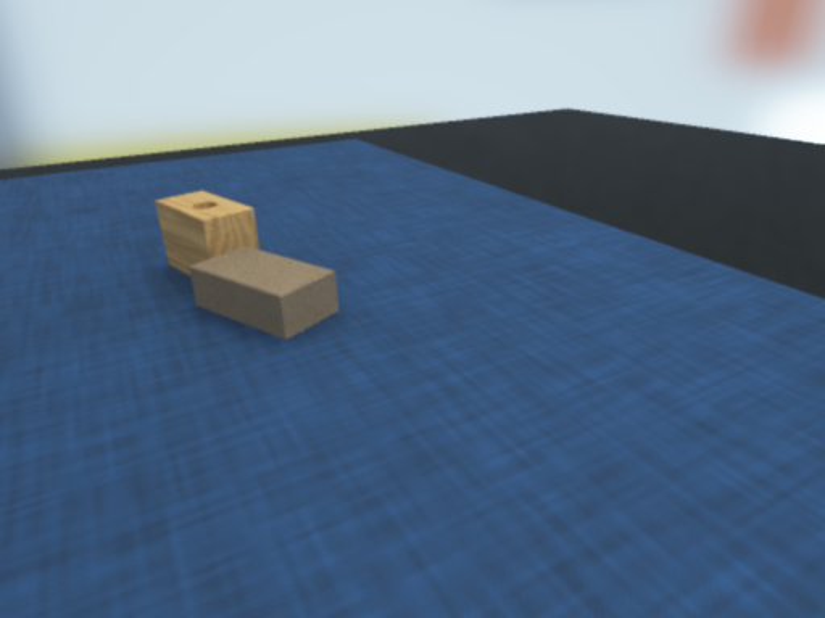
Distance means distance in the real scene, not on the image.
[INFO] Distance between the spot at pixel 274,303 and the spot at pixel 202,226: 82 mm
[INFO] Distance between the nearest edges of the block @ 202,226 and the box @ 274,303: 6 mm
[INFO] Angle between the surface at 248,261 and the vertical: 90°
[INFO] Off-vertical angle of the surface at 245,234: 0°
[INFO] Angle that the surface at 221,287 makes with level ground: 89°
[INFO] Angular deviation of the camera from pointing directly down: 64°
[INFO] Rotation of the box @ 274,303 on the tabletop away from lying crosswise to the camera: 36°
